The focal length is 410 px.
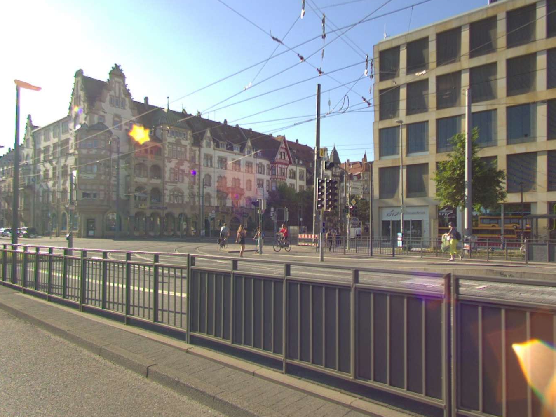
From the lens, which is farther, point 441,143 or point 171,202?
point 171,202

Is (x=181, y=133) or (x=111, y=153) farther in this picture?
(x=181, y=133)

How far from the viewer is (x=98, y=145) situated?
5916cm

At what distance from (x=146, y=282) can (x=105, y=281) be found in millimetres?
1261

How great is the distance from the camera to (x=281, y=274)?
46.0 ft

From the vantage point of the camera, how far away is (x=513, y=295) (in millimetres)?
9542

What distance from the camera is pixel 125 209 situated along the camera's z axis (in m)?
62.4

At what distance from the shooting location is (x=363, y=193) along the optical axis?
31.6 m

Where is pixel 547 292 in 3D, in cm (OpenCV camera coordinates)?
(673, 205, 1022)

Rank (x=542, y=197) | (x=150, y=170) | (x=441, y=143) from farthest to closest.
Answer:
1. (x=150, y=170)
2. (x=441, y=143)
3. (x=542, y=197)

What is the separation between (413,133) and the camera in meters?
37.9

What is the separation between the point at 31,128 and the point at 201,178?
32.5 metres

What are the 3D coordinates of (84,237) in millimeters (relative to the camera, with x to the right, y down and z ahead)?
(-27925, 4025, 59384)

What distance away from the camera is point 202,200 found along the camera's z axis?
2476 inches

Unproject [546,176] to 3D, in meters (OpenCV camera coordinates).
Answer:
(19.82, -2.30, 30.36)

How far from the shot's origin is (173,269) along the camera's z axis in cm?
1583

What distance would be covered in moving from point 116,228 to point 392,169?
3728 centimetres

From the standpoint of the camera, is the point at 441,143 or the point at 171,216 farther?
the point at 171,216

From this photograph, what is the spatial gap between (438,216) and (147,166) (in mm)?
44571

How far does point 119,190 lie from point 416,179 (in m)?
44.1

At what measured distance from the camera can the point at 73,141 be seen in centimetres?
6269

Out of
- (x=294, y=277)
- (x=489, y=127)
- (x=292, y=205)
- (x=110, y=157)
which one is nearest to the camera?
(x=294, y=277)

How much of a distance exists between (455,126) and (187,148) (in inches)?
1802
